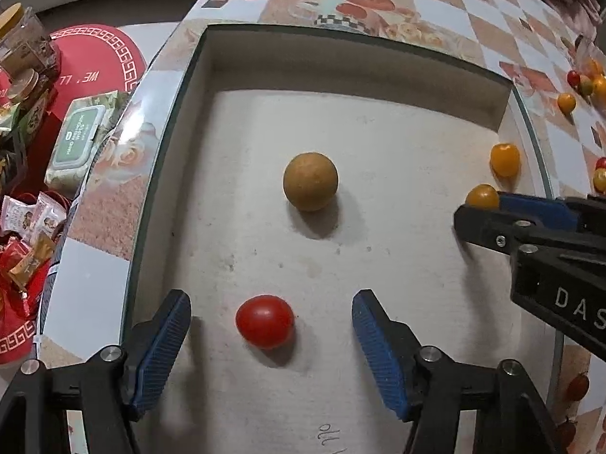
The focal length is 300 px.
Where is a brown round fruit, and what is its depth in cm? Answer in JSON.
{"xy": [309, 181], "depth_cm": 12.7}
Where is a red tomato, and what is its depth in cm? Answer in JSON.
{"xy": [265, 321], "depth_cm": 11.1}
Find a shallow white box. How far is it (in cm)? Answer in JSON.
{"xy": [190, 79], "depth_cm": 14.0}
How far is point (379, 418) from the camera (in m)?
0.112
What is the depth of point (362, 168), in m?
0.153
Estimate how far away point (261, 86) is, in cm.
17.3
